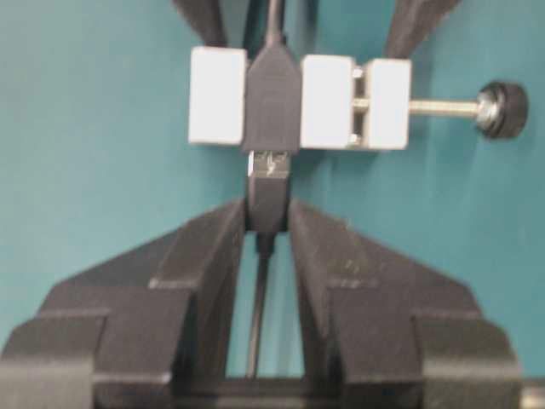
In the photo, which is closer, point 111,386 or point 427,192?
point 111,386

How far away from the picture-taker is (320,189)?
0.663 ft

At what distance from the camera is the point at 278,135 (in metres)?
0.180

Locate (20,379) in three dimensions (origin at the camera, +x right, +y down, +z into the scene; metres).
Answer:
(-0.031, 0.021, 0.070)

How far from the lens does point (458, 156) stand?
0.210 m

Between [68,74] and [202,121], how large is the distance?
0.054 meters

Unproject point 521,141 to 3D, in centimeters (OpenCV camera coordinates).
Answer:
(9.7, -2.7, 21.4)

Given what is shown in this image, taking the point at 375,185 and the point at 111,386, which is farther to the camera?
the point at 375,185

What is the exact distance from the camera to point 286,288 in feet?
0.675

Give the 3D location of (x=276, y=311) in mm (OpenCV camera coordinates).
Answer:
(3, 37, 207)

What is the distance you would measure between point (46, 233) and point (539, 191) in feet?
0.608

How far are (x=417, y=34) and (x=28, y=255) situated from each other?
0.146 m

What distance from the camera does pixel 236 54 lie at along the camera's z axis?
0.178m

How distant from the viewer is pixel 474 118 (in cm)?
19.4

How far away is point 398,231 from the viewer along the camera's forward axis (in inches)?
8.23

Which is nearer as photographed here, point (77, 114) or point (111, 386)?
point (111, 386)

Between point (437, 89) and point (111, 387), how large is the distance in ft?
0.564

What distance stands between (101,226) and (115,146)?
0.028 meters

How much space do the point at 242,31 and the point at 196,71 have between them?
3.4cm

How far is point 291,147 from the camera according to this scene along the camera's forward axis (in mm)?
180

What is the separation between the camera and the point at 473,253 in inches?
8.48
